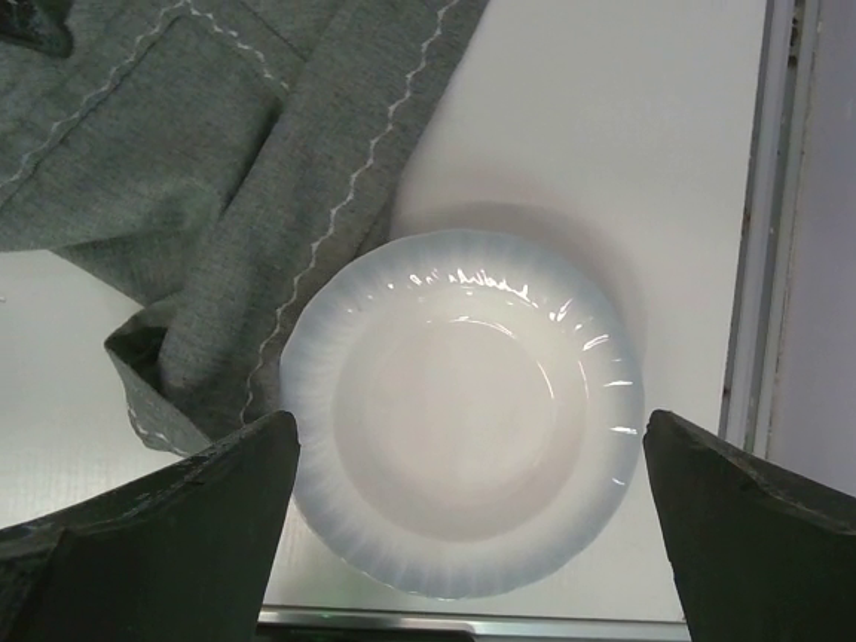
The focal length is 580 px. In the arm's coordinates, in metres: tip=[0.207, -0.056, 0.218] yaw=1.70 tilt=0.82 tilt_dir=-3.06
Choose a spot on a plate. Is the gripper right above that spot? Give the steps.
Plate: pixel (464, 394)
Spot straight below the gripper: (451, 359)
Gap right in the image ≈ 0.008 m
Gap up in the image ≈ -0.021 m
Image right, in the arm's axes = (cos(yaw), sin(yaw)) = (cos(1.70), sin(1.70)) = (-0.129, 0.992)
Image up, in the arm's axes = (-sin(yaw), cos(yaw)) = (-0.992, -0.129)
Move = gap right · image right + gap up · image up = 0.008 · (-0.129, 0.992) + (-0.021) · (-0.992, -0.129) = (0.020, 0.011) m
New position = tip + move = (0.207, -0.056) + (0.020, 0.011) = (0.227, -0.045) m
Length of the move = √(0.020² + 0.011²) = 0.023 m
Lined up (within 0.02 m)? 0.023 ≥ 0.02, so no
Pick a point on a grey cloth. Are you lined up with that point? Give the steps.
Grey cloth: pixel (213, 152)
Spot straight below the gripper: (451, 359)
Gap right in the image ≈ -0.139 m
Gap up in the image ≈ 0.122 m
Image right, in the arm's axes = (cos(yaw), sin(yaw)) = (cos(1.70), sin(1.70)) = (-0.129, 0.992)
Image up, in the arm's axes = (-sin(yaw), cos(yaw)) = (-0.992, -0.129)
Move = gap right · image right + gap up · image up = -0.139 · (-0.129, 0.992) + 0.122 · (-0.992, -0.129) = (-0.103, -0.154) m
New position = tip + move = (0.207, -0.056) + (-0.103, -0.154) = (0.104, -0.210) m
Length of the move = √((-0.103)² + (-0.154)²) = 0.185 m
Lined up (within 0.02 m)? 0.185 ≥ 0.02, so no
